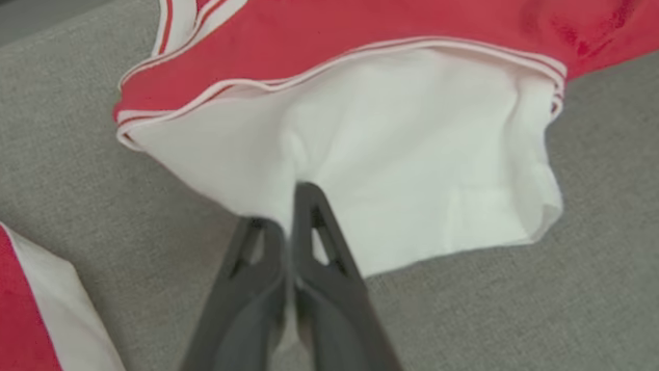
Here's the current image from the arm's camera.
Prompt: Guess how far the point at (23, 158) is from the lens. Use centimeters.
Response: About 23.4 cm.

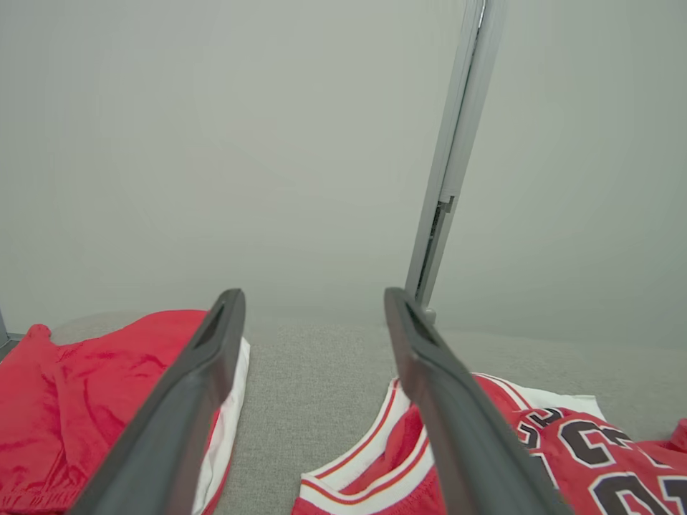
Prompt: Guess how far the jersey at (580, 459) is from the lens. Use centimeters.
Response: About 24.4 cm.

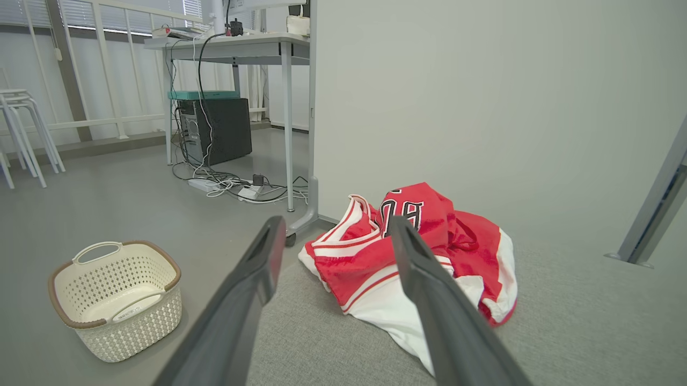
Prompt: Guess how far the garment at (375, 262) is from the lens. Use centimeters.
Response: About 27.3 cm.

